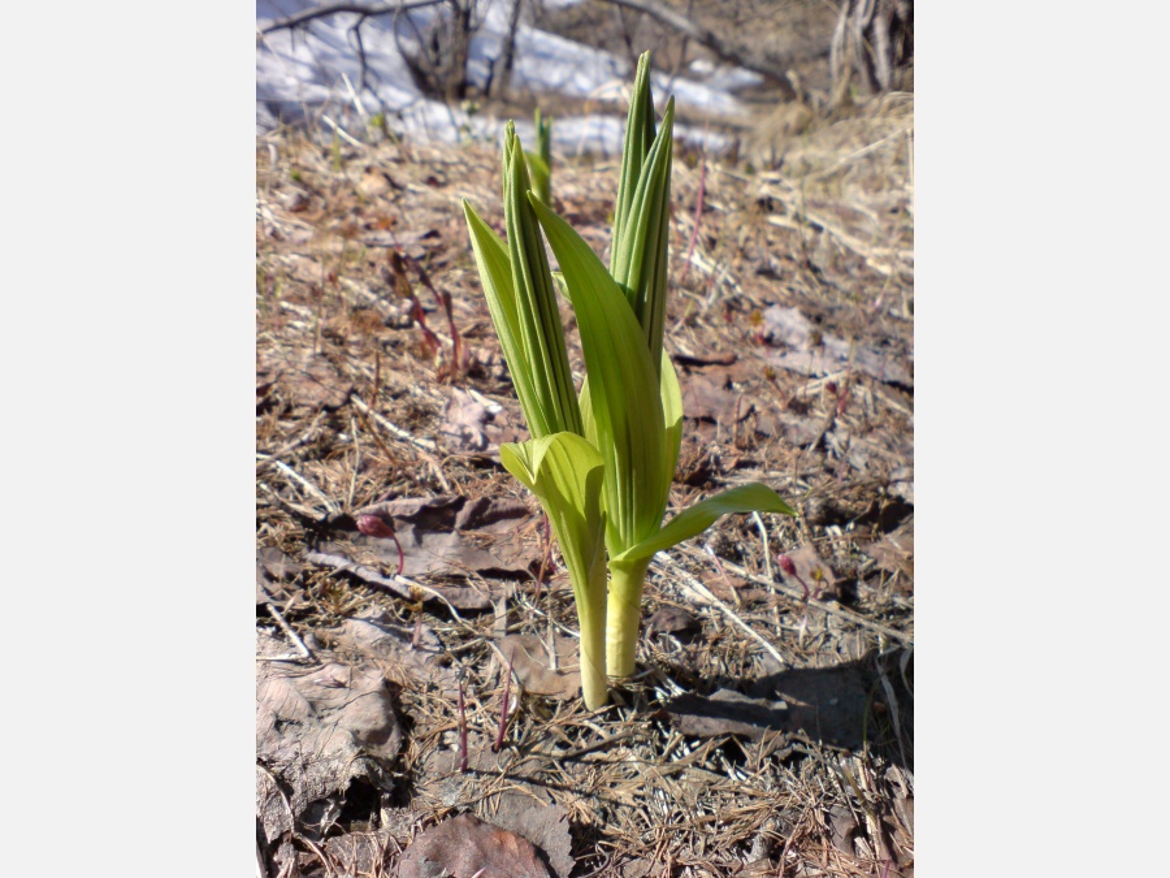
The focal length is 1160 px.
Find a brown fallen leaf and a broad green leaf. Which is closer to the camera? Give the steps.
Brown fallen leaf: at (783, 706), depth ≈ 46.0 cm
Broad green leaf: at (614, 388), depth ≈ 38.0 cm
Comparison: 38.0 < 46.0
Closer to the camera: broad green leaf
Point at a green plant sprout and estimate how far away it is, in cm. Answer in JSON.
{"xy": [619, 390], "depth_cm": 38.0}
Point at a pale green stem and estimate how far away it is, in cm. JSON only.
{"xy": [593, 641], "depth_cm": 43.1}
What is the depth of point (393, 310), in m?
0.670
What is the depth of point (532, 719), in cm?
44.6
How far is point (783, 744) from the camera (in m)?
0.445
